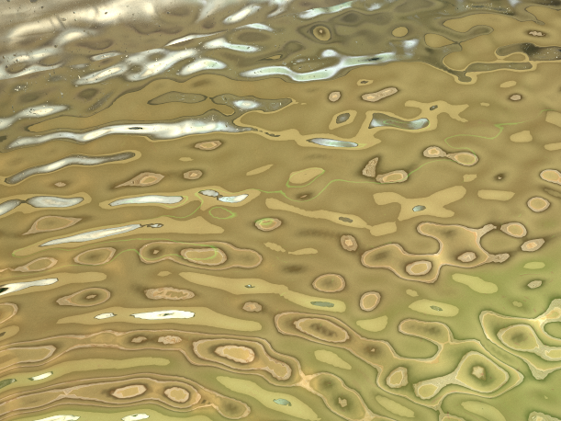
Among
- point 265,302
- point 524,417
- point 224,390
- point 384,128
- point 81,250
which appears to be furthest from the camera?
point 384,128

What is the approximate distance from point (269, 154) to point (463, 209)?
212mm

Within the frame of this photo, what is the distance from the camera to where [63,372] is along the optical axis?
71cm

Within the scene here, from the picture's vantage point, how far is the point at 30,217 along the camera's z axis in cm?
83

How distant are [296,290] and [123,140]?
279 millimetres

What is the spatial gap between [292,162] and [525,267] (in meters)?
0.26

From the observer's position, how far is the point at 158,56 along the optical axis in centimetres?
99

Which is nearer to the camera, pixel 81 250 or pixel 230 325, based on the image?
pixel 230 325

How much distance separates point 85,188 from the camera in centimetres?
85

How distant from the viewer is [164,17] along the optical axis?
979mm

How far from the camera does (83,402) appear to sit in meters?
0.69

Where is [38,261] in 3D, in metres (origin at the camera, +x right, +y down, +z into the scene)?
(-0.23, 0.05, 0.79)

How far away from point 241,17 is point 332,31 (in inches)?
4.5

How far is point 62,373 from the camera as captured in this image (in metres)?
0.71

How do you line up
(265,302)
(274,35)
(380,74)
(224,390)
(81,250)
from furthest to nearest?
1. (274,35)
2. (380,74)
3. (81,250)
4. (265,302)
5. (224,390)

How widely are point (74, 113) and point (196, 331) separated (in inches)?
13.3

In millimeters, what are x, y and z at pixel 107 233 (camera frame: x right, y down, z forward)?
(-166, 23, 805)

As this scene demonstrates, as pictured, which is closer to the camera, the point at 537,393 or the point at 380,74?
the point at 537,393

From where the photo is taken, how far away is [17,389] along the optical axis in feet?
2.29

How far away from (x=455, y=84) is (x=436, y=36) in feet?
0.30

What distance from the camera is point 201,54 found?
3.24 ft

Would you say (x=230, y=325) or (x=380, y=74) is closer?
(x=230, y=325)

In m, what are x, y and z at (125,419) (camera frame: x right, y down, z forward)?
(-0.13, 0.17, 0.67)
